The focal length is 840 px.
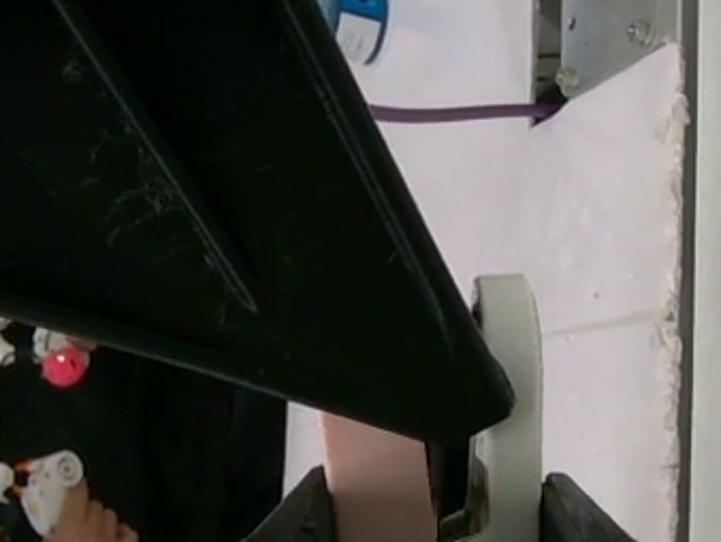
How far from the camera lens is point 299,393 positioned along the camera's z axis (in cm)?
11.2

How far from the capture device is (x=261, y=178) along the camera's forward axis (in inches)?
4.05

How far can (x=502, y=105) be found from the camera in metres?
0.512

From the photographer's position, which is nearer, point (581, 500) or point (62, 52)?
point (62, 52)

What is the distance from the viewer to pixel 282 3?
0.317ft

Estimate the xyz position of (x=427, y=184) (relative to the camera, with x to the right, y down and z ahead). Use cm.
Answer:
(5.0, -6.2, 62.6)

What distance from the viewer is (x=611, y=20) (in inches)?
16.81

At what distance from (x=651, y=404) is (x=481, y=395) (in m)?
0.278

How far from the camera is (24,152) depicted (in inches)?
3.88

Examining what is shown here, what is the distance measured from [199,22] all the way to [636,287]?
32.4cm

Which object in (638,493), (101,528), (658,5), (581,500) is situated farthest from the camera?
(101,528)

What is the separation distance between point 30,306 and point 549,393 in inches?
14.63

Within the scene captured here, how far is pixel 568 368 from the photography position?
16.84 inches

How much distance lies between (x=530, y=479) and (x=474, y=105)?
469 mm

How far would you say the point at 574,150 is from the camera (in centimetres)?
44.9

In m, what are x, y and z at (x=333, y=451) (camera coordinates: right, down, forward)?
(-0.004, 0.028, 0.128)

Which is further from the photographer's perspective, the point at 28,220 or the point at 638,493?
the point at 638,493

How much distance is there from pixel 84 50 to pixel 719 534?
312 millimetres

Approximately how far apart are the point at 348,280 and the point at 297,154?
17 millimetres

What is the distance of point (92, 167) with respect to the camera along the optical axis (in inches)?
3.93

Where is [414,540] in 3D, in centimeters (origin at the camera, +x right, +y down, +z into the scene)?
(0.9, 4.3, 13.0)

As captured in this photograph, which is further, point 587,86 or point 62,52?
point 587,86

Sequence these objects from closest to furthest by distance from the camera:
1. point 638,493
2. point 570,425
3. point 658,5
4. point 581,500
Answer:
point 581,500 < point 638,493 < point 658,5 < point 570,425
